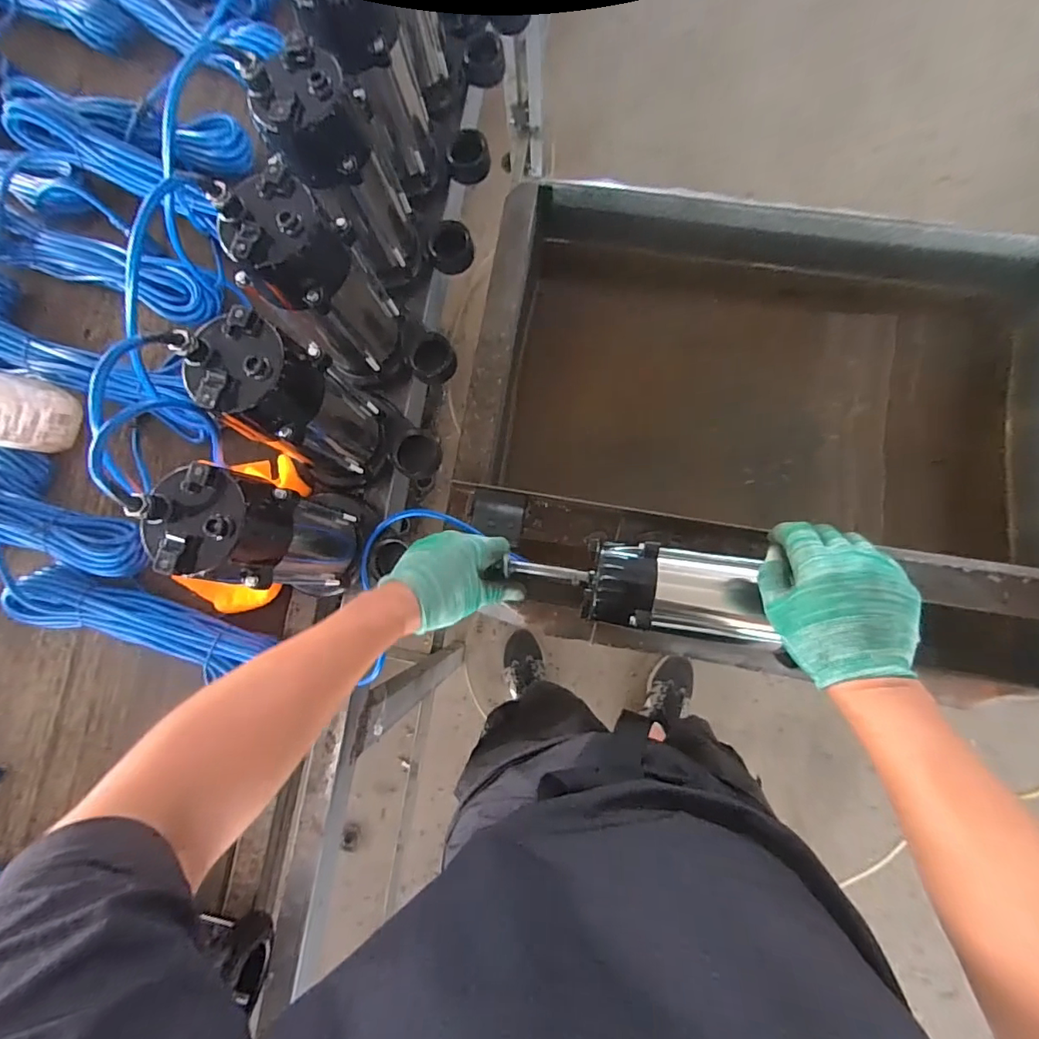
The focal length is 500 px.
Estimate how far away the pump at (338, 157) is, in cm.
53.3
